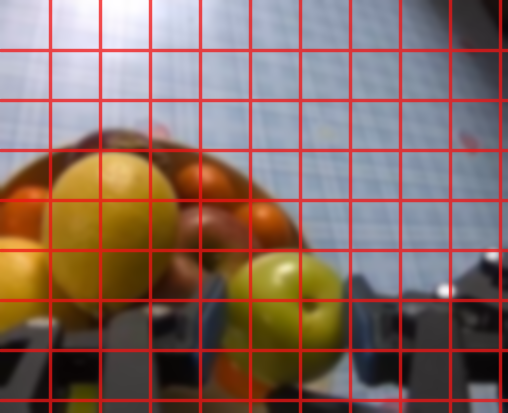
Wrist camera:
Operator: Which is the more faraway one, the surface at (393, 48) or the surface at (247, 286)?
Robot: The surface at (393, 48).
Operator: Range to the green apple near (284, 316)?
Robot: 144 millimeters.
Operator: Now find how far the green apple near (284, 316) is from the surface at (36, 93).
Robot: 232 millimeters.
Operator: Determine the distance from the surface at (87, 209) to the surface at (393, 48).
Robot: 385 millimeters.
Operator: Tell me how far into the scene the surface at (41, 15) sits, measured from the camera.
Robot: 328 millimeters.
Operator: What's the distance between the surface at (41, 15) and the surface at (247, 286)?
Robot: 278 millimeters.
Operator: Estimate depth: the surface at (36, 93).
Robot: 298 millimeters.
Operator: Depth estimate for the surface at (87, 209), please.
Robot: 176 millimeters.
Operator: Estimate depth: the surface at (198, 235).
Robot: 224 millimeters.
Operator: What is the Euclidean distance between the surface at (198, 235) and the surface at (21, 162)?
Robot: 124 millimeters.
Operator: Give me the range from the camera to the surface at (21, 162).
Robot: 273 millimeters.
